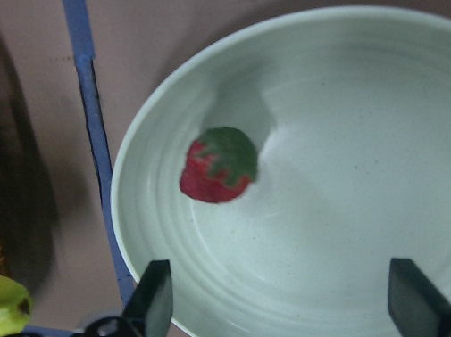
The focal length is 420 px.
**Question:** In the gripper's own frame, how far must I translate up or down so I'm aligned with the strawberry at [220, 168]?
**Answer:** up 0.037 metres

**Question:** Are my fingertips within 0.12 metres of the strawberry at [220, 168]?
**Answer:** yes

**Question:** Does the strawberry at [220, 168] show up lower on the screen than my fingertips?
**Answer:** no

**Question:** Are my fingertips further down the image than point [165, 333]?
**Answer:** no

